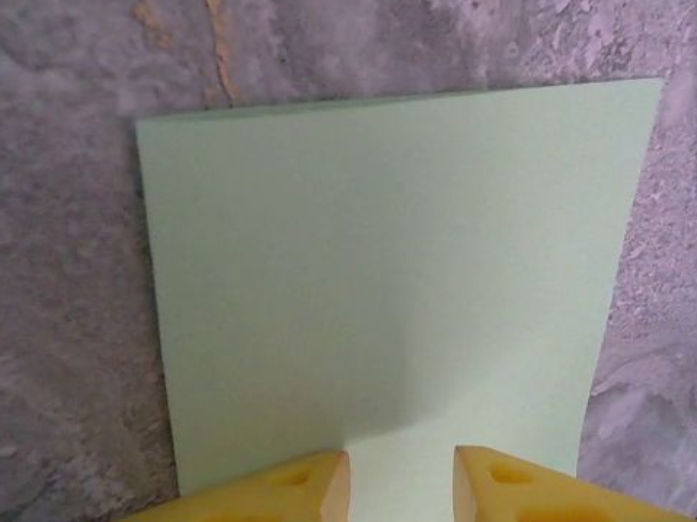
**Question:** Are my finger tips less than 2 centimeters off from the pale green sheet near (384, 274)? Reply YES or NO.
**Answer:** NO.

